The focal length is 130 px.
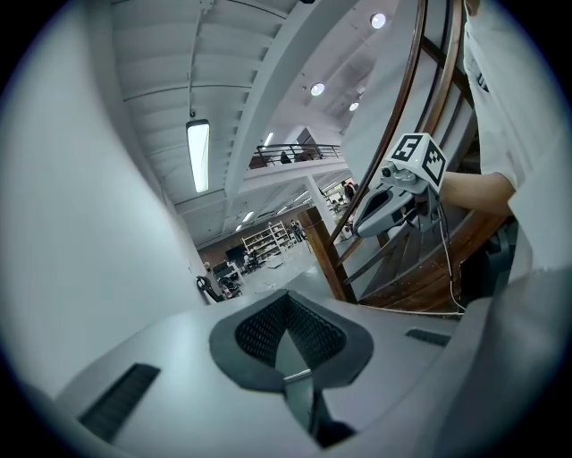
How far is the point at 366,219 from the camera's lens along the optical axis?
20.5 centimetres

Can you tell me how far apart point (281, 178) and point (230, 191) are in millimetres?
1524

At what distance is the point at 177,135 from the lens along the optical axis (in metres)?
1.008

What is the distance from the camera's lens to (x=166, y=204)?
1531 mm

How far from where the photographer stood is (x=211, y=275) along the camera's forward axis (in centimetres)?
243.3

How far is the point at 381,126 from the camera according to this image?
4.432 feet

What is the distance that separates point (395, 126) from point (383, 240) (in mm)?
1979

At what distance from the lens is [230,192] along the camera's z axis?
8.542ft

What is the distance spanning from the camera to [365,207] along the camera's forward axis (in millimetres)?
230

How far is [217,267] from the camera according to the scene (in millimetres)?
4818

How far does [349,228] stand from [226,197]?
11.549 ft

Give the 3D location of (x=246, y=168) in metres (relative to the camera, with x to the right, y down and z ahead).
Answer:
(-0.627, -0.925, 2.026)

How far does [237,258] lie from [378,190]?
5.918m

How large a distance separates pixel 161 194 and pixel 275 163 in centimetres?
326.4

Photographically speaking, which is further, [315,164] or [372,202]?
[315,164]

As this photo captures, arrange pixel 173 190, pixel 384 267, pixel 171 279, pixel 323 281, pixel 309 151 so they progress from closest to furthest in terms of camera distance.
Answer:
pixel 171 279
pixel 384 267
pixel 173 190
pixel 323 281
pixel 309 151

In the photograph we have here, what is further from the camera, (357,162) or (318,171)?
(318,171)

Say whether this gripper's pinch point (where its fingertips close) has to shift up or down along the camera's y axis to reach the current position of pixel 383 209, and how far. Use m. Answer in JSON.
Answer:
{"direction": "up", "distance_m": 0.079}

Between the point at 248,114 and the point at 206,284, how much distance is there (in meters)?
1.962

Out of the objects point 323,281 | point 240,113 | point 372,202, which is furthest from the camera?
point 323,281

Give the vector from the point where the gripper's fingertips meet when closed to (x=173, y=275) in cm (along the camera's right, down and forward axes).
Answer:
(-88.5, 34.1, 73.6)

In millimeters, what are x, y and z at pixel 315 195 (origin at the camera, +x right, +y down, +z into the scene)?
(921, -943, 4037)

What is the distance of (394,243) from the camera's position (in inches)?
28.68

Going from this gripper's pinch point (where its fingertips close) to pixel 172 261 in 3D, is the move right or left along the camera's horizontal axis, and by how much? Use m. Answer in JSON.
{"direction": "left", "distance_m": 1.014}

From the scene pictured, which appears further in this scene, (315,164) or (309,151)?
(309,151)

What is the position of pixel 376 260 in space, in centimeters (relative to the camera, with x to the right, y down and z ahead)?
(67.8, 25.8, 86.9)

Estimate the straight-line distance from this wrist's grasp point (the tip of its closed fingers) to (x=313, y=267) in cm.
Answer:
353.2
